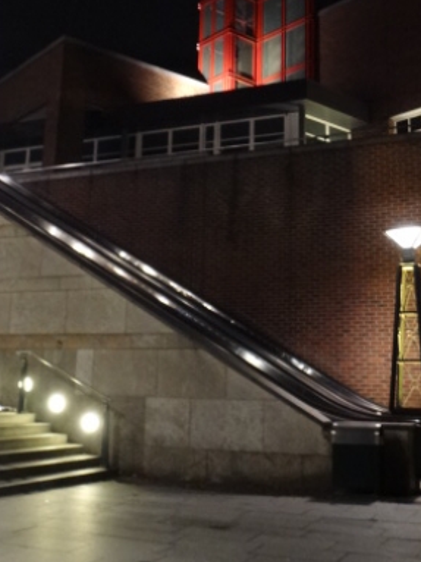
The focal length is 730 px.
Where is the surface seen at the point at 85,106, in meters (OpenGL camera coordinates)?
(-4.85, 6.79, -28.23)

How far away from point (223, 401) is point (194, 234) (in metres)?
6.96

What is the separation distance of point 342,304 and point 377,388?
187 cm

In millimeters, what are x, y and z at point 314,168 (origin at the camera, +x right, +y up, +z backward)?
(2346, 2542, -16266)

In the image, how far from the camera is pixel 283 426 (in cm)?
1066

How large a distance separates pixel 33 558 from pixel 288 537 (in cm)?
250

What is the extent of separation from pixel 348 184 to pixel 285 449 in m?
7.19

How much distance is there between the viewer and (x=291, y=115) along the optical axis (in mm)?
24328

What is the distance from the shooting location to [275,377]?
11727mm

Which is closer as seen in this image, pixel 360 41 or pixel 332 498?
pixel 332 498

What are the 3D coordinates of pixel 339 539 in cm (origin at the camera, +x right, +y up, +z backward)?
(130, -258, -757)

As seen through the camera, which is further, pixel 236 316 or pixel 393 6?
pixel 393 6

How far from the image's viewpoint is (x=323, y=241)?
52.2 feet

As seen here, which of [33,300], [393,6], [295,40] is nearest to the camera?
[33,300]

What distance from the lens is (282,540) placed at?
7528 mm

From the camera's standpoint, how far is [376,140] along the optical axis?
1566cm

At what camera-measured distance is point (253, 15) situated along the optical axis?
37.6 meters

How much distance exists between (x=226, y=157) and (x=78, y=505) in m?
9.96

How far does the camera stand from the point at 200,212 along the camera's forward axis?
1753cm

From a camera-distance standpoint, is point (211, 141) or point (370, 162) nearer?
point (370, 162)

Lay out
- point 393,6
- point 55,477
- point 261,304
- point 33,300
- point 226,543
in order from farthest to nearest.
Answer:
point 393,6
point 261,304
point 33,300
point 55,477
point 226,543

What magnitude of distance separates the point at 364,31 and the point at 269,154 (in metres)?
11.7

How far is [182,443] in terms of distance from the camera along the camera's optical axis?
11.6 meters
